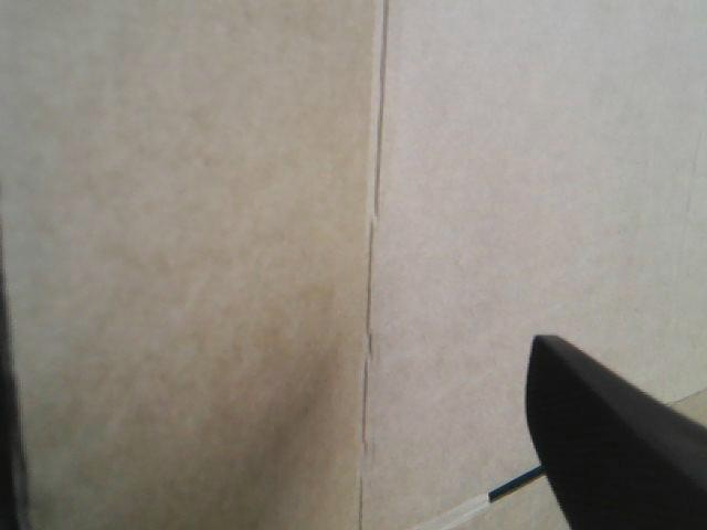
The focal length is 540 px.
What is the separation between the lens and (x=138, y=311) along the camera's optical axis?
0.118 m

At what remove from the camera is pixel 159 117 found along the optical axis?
11.2 centimetres

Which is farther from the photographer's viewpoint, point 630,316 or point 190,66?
point 630,316

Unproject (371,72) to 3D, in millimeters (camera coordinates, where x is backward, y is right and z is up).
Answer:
(-140, 6, 42)

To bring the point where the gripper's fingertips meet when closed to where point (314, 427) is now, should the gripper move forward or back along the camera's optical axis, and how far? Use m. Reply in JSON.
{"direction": "forward", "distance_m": 0.032}

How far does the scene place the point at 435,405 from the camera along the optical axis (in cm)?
18.0

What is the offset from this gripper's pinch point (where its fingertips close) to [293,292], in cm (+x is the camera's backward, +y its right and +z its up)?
(-1.9, -1.6, 1.8)

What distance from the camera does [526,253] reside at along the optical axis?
0.192m

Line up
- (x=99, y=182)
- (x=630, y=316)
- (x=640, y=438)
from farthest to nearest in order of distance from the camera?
(x=630, y=316) > (x=99, y=182) > (x=640, y=438)

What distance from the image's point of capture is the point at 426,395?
17.7cm

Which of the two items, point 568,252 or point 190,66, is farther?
point 568,252

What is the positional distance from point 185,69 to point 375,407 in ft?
0.355

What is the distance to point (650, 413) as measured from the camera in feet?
0.277

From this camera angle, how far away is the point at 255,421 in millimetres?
140

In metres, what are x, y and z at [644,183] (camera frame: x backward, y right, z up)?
(-0.228, 0.122, 0.022)

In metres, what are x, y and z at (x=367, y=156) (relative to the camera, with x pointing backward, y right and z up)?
(-0.144, 0.005, 0.022)

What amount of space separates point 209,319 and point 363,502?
84 millimetres

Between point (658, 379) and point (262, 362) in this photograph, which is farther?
point (658, 379)

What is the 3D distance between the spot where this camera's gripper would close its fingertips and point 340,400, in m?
0.039

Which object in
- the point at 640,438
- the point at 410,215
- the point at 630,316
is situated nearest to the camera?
the point at 640,438

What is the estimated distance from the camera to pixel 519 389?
0.206 m

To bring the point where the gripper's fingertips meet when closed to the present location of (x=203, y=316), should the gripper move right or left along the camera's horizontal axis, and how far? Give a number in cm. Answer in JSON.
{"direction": "left", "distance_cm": 3.5}

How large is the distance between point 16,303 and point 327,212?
0.231 feet

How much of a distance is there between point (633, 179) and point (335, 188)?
5.68 inches

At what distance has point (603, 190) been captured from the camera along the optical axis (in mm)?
212

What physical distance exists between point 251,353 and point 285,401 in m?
0.019

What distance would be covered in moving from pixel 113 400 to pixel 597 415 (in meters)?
0.081
